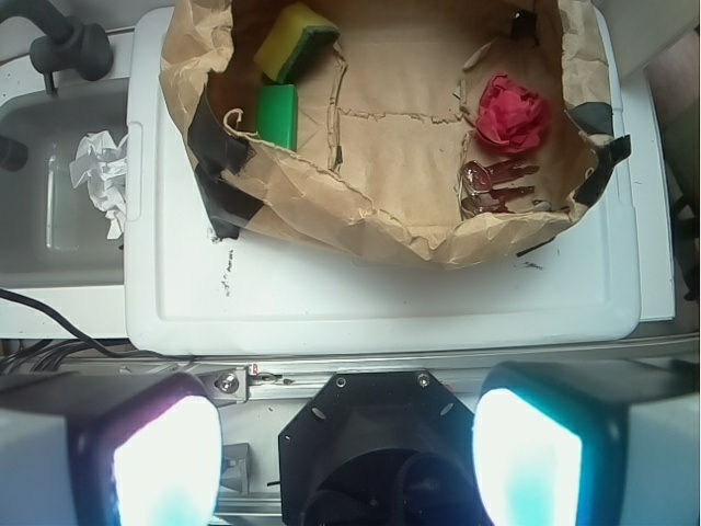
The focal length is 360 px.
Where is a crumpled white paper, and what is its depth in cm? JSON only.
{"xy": [100, 169], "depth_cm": 31.2}
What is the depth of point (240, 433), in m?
0.285
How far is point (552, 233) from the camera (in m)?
0.170
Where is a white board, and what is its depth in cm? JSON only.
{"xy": [372, 301], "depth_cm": 27.5}
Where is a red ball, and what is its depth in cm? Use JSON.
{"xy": [512, 115], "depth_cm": 23.7}
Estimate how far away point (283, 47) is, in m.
0.252
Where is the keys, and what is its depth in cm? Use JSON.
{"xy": [504, 191], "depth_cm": 27.1}
